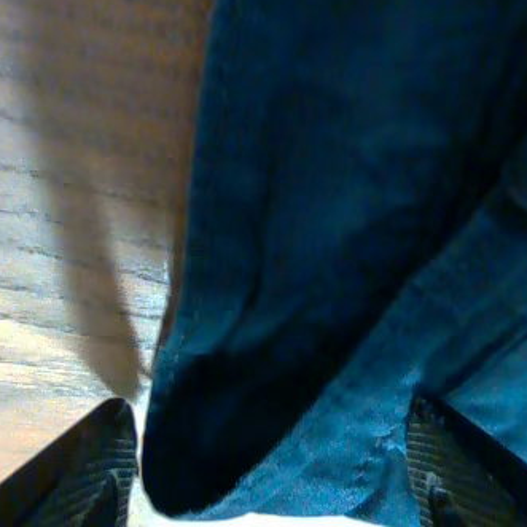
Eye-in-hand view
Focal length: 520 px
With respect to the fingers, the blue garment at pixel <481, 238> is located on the right.
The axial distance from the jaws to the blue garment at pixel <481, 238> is 0.6 cm.
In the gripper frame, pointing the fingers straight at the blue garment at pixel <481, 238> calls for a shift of 3.6 cm to the right and 3.5 cm up.
